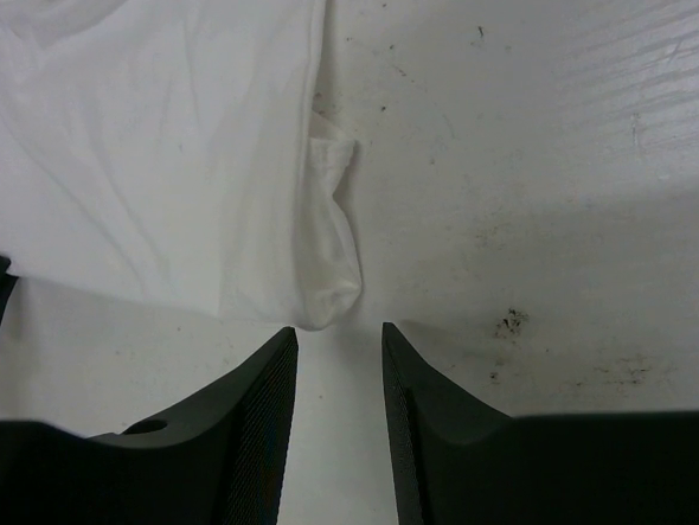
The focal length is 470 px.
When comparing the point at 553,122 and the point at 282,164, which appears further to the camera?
the point at 282,164

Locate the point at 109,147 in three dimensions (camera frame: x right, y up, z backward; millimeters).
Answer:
(-128, 61, -249)

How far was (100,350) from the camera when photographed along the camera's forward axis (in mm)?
297

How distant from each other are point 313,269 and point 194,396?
0.080 metres

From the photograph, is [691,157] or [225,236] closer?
[691,157]

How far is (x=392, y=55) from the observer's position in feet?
0.464

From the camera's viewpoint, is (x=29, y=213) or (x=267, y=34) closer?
(x=267, y=34)

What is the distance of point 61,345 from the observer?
0.335 meters

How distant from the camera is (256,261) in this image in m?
0.183

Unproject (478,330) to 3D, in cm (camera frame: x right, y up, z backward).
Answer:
(3.8, -2.0, -13.8)

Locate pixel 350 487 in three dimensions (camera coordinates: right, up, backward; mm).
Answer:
(0, -89, -181)

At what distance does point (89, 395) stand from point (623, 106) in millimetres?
349

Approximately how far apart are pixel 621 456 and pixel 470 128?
11.3 cm

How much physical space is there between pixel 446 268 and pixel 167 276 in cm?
15.3

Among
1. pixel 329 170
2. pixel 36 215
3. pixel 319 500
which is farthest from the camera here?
pixel 36 215

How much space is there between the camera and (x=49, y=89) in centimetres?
28.1

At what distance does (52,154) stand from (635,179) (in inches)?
12.44

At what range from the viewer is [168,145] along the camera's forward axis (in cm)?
21.7

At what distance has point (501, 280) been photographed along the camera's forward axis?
132 millimetres

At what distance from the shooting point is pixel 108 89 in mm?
241

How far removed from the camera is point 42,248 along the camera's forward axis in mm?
327

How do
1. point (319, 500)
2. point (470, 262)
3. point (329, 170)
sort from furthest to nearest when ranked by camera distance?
point (319, 500)
point (329, 170)
point (470, 262)

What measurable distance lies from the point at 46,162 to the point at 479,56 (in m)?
0.287
